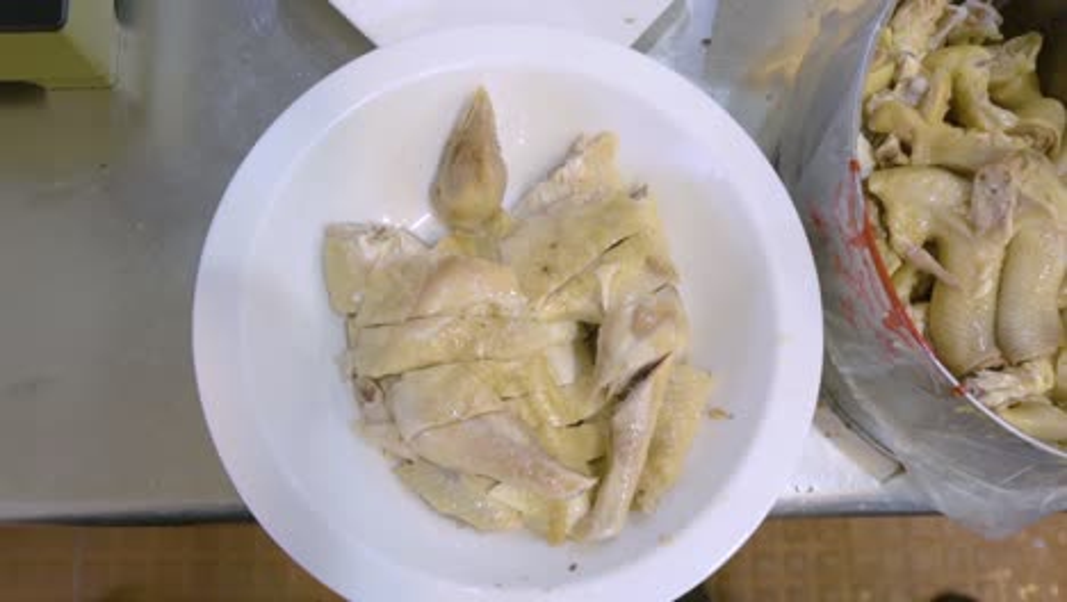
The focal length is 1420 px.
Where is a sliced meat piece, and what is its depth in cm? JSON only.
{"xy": [450, 343], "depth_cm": 62.9}
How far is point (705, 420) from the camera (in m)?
0.635
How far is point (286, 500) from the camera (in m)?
0.595
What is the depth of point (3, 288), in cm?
72.2
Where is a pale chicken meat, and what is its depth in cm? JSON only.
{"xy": [520, 340], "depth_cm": 63.1}
